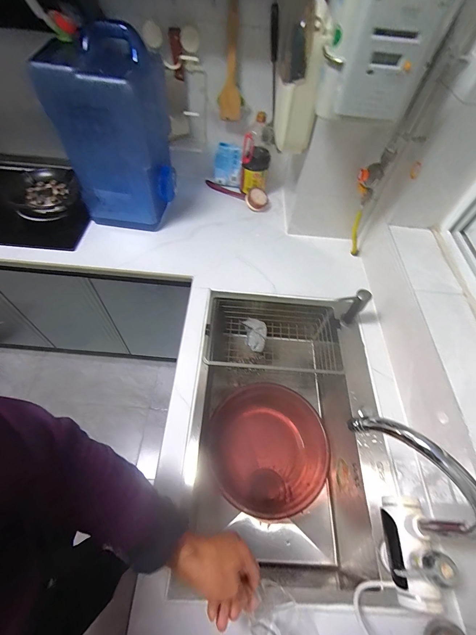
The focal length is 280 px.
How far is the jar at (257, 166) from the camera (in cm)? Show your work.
Endpoints: (255, 145), (246, 194)
Actual size ≈ 17.9 cm
Size in pixels = √((255 - 246)² + (194 - 145)²) = 50 px
Depth = focal length · actual size / size in pixels = 280 · 17.9 / 50 = 100.2 cm
